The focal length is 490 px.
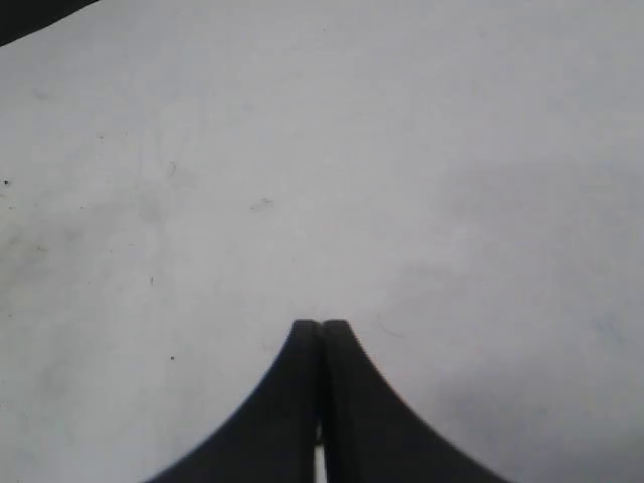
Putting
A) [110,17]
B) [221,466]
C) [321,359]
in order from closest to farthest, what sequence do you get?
[221,466], [321,359], [110,17]

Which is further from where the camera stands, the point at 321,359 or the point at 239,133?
the point at 239,133

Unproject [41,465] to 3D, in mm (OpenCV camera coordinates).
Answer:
(-117, 102, 205)

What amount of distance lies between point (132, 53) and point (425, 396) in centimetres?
34.3

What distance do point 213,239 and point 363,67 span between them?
0.483 ft

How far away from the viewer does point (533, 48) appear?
0.938 ft

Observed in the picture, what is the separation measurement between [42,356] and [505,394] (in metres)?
0.21

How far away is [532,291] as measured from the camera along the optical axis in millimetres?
198

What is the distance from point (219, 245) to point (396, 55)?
165 mm

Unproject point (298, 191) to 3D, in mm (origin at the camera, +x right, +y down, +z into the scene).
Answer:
(-14, -15, 262)

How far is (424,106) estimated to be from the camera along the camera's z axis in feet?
0.92

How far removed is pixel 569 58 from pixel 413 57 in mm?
88

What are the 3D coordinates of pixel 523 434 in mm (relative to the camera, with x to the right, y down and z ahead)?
(68, 73, 169)

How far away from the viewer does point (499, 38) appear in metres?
0.30

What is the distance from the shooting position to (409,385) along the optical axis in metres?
0.19

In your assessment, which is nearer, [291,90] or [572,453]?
[572,453]

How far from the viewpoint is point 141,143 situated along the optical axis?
1.051 feet

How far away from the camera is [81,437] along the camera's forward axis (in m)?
0.21

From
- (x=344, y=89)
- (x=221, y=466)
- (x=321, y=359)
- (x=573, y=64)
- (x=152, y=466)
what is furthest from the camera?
(x=344, y=89)

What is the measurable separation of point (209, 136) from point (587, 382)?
239mm

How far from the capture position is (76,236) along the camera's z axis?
281mm

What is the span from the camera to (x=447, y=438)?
0.17 metres

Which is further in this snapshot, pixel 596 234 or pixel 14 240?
pixel 14 240
